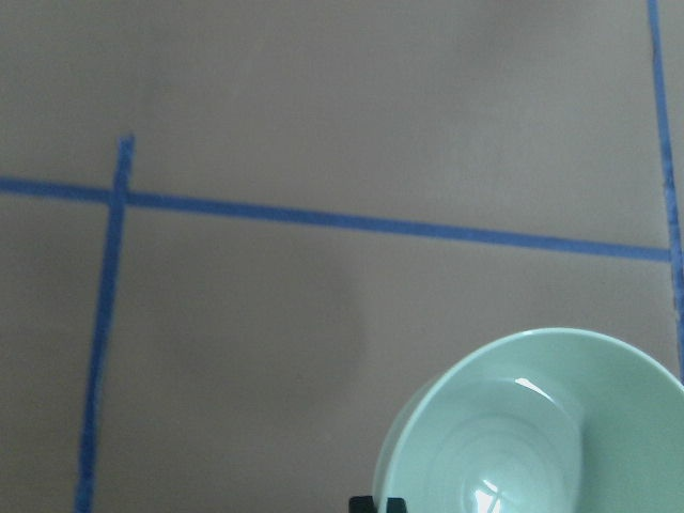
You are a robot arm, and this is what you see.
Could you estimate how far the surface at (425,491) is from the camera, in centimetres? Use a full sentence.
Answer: In this image, the depth of the surface at (425,491) is roughly 21.0 cm.
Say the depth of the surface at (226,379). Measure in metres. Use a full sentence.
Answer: The surface at (226,379) sits 0.304 m from the camera.
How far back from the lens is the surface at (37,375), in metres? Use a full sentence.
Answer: The surface at (37,375) appears at a camera distance of 0.288 m.
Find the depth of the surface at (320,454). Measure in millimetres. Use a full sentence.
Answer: Measured from the camera, the surface at (320,454) is 305 mm away.
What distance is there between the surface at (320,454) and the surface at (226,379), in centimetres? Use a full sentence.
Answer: The straight-line distance between the surface at (320,454) and the surface at (226,379) is 7.4 cm.
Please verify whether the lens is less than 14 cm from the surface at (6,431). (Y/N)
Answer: N
